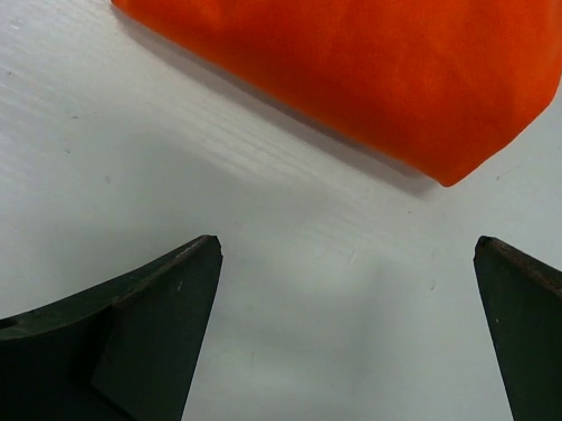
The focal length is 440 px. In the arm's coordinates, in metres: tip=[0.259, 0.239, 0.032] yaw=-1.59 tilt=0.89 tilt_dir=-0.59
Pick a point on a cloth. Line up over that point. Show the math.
Cloth: pixel (411, 32)
Where the gripper would land: (303, 228)
Gap right in the picture ≈ 0.016 m
Gap up in the picture ≈ 0.068 m
Picture right, in the arm's axes = (cos(yaw), sin(yaw)) = (cos(-1.59), sin(-1.59)) = (-0.019, -1.000)
Picture up, in the arm's axes = (-sin(yaw), cos(yaw)) = (1.000, -0.019)
Move = gap right * picture right + gap up * picture up = 0.016 * (-0.019, -1.000) + 0.068 * (1.000, -0.019) = (0.068, -0.017) m
Goal = tip + move = (0.259, 0.239) + (0.068, -0.017) = (0.327, 0.222) m
Distance to move = sqrt(0.068^2 + (-0.017)^2) = 0.070 m
Lined up before the move (within 0.02 m)? 0.070 >= 0.02, so no
